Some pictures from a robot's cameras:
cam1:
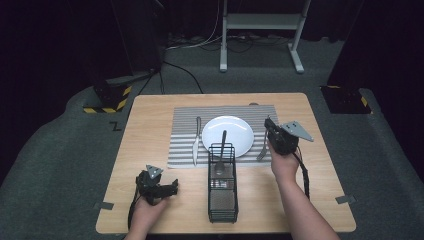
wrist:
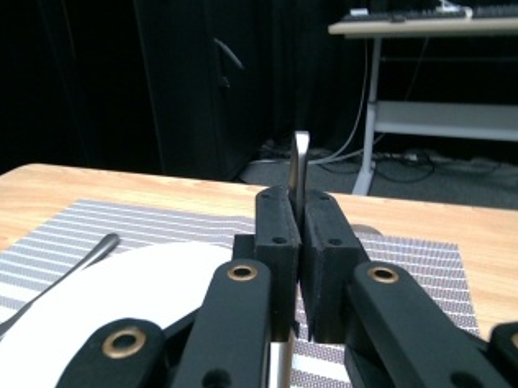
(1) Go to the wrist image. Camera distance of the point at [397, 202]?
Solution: ~402 millimetres.
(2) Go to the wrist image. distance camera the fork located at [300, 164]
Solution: ~96 millimetres.
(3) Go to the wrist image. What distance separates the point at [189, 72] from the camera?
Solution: ~1426 millimetres.
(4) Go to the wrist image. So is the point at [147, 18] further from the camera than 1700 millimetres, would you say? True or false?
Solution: False.
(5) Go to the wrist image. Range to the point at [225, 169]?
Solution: ~1649 millimetres.
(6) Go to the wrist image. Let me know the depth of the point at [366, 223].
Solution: ~371 millimetres.
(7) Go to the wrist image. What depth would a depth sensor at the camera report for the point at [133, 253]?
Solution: ~328 millimetres.
